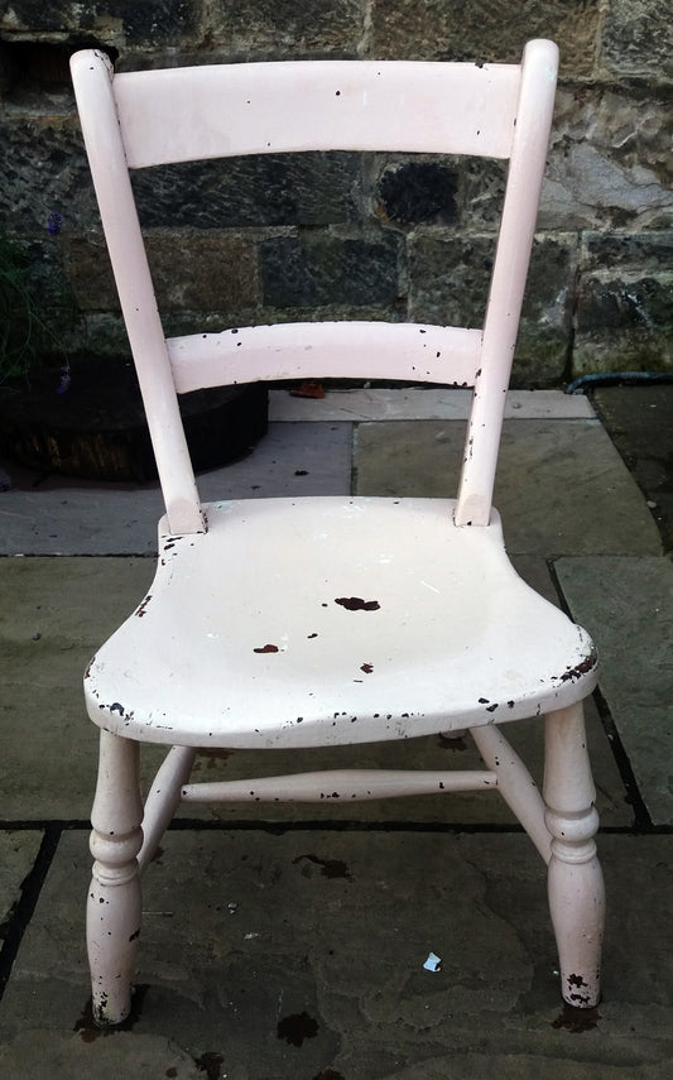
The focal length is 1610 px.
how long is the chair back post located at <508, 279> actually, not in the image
Probably 1.3 ft.
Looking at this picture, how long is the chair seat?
It comes to about 1.2 ft.
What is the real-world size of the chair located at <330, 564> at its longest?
I'd say 2.6 ft.
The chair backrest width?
1.3 ft
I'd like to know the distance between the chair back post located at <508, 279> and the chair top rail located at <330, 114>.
It comes to 0.7 ft.
